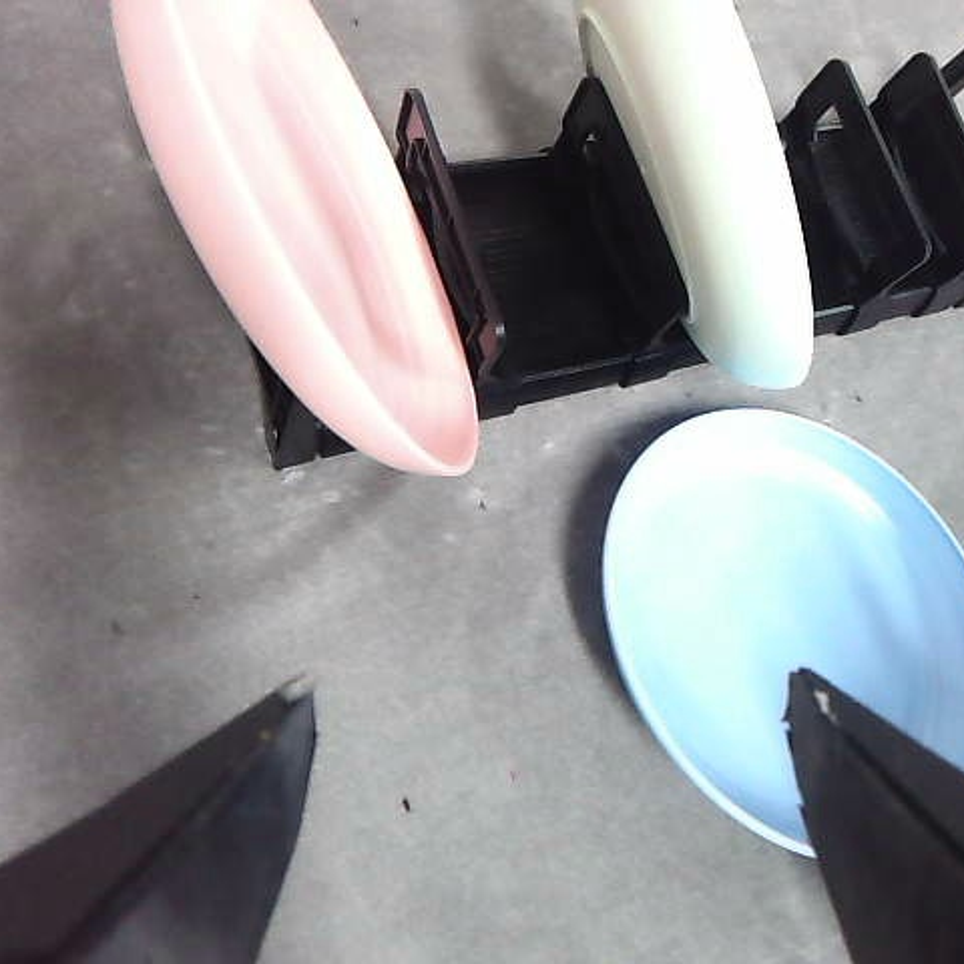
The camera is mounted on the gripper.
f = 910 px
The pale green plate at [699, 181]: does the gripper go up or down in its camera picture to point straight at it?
up
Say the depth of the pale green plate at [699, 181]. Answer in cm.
27.9 cm
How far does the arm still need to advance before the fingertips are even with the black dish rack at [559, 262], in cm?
33.0 cm
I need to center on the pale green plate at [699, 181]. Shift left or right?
right
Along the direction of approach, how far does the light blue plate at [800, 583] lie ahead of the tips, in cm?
28.7 cm
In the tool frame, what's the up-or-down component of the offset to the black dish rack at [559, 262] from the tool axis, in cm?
up 1.9 cm
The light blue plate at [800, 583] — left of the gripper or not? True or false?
false
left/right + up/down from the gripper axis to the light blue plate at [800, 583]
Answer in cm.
right 11.7 cm, down 12.7 cm
